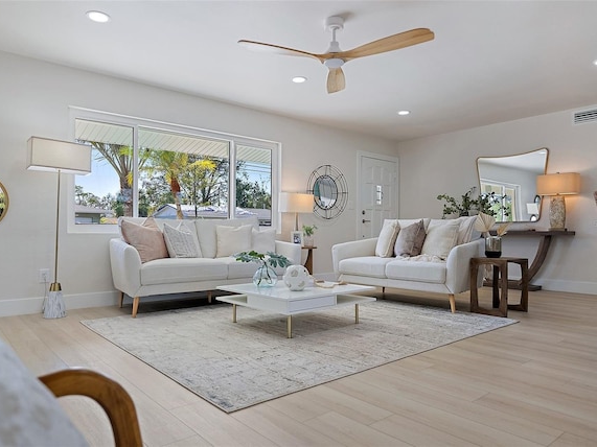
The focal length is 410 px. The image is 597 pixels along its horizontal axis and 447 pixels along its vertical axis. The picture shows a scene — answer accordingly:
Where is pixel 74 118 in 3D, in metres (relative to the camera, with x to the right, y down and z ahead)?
(-2.29, -1.08, 4.21)

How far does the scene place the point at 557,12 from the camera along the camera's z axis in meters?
3.05

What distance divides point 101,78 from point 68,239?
1713 millimetres

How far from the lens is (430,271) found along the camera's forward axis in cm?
386

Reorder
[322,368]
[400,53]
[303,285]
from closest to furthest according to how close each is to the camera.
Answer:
[322,368] → [303,285] → [400,53]

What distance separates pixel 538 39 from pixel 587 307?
2710mm

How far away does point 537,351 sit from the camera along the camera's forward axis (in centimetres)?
265

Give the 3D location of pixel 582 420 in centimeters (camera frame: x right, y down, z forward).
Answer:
(115, 80, 168)

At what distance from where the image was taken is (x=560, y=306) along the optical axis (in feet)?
14.2

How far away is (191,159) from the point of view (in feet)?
16.8

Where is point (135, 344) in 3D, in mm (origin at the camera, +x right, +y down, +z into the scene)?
(-1094, 810, 2759)

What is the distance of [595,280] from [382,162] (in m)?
3.55

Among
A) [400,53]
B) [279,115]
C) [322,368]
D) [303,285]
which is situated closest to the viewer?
[322,368]

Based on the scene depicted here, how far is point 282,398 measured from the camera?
6.21 feet

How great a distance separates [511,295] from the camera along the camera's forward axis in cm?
506

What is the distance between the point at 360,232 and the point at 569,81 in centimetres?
347

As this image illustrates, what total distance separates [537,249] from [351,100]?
3329mm

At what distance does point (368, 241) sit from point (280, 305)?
2311 millimetres

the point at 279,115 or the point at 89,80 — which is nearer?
the point at 89,80

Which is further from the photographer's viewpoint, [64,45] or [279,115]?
[279,115]

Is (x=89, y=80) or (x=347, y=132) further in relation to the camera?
(x=347, y=132)

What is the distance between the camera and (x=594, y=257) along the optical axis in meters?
5.31

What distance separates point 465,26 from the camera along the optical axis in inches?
129
